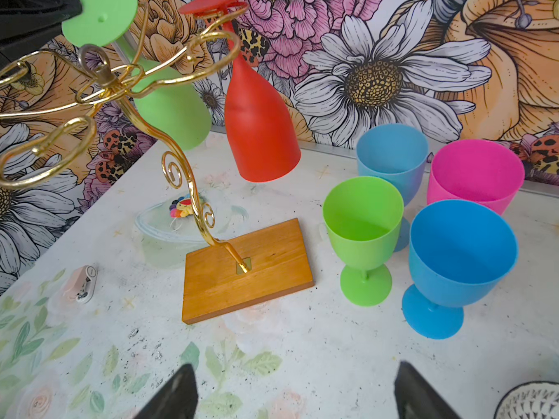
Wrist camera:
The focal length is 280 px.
Estimate depth: the spot at (x=340, y=284).
a. 41 cm b. 77 cm
Answer: a. 41 cm
Camera distance of the spot at (x=118, y=89)?
a. 42 cm b. 24 cm
Answer: b. 24 cm
For the spot at (x=275, y=59) and the spot at (x=395, y=350), whose distance to the camera is larger?
a. the spot at (x=395, y=350) b. the spot at (x=275, y=59)
Answer: b. the spot at (x=275, y=59)
